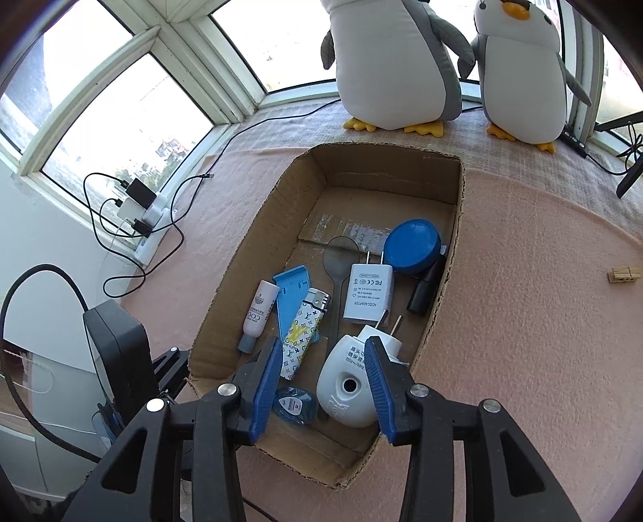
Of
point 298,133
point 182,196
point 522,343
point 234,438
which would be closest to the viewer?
point 234,438

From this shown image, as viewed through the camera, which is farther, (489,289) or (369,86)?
(369,86)

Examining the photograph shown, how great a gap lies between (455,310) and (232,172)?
0.418 m

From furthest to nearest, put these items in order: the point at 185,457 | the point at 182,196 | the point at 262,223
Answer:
the point at 182,196
the point at 262,223
the point at 185,457

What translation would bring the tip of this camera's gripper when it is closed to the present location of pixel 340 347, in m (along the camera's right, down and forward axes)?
(0.010, 0.007, 0.023)

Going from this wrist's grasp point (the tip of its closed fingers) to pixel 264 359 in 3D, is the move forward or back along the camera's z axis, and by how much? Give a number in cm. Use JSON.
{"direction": "back", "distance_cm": 3.3}

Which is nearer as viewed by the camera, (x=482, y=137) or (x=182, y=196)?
(x=482, y=137)

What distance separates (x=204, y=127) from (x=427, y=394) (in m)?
0.696

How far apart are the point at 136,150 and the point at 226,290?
1.575 feet

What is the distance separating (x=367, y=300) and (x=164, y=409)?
156 millimetres

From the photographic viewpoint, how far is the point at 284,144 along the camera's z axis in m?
0.381

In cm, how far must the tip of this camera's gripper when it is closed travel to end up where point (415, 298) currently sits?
9.0

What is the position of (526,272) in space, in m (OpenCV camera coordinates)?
(0.180, -0.005, 0.165)

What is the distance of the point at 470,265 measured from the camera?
0.625ft

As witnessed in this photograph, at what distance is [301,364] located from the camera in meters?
0.211

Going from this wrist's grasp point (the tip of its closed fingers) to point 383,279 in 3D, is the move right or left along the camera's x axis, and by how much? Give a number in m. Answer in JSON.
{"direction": "right", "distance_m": 0.046}

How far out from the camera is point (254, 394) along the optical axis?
76 millimetres

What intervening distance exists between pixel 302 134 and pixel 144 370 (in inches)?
16.29

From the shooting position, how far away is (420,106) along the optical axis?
0.240 metres

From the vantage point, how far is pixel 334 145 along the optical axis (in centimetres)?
22.3

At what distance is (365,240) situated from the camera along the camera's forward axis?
9.15 inches

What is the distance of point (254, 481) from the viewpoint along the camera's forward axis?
0.181 m

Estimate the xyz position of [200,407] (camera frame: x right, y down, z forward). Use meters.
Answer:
(-0.039, 0.041, 0.065)

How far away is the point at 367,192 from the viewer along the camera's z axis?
25.7 cm

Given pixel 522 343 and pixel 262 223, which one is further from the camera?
pixel 262 223

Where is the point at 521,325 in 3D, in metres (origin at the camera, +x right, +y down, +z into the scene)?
(0.163, 0.038, 0.153)

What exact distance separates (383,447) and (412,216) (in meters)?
0.209
